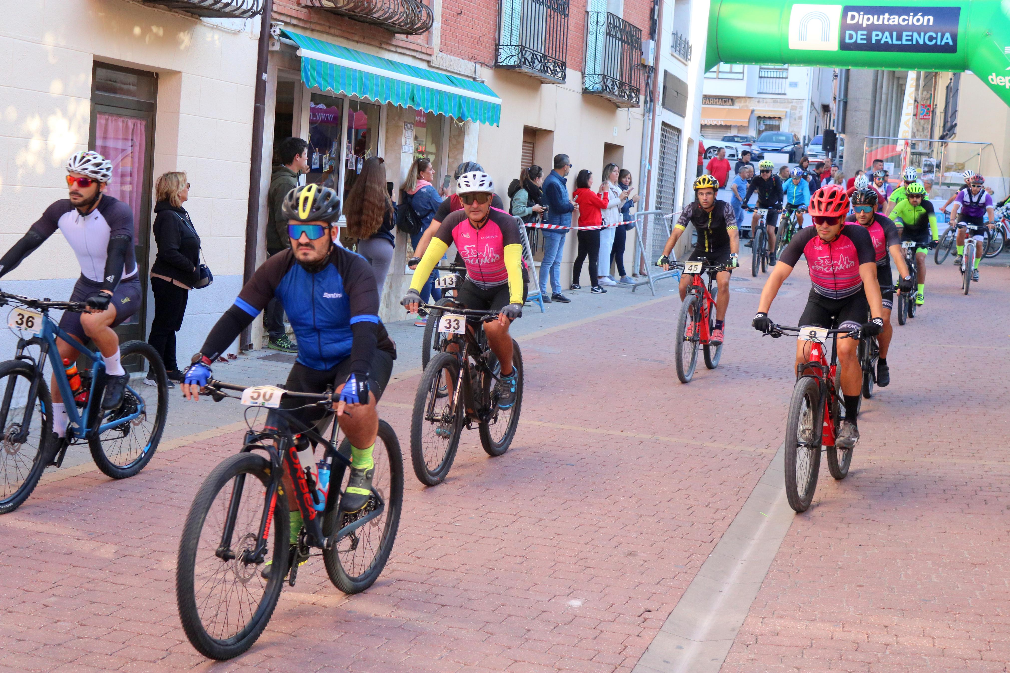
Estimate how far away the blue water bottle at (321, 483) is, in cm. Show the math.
Opposite edges: (323, 461), (321, 511)
Actual size ≈ 19.9 cm
Apparent size = √((323 - 321)² + (511 - 461)²) = 50 px
Focal length ≈ 1140 px
Distance = focal length × actual size / apparent size = 1140 × 19.9 / 50 = 453.7 cm
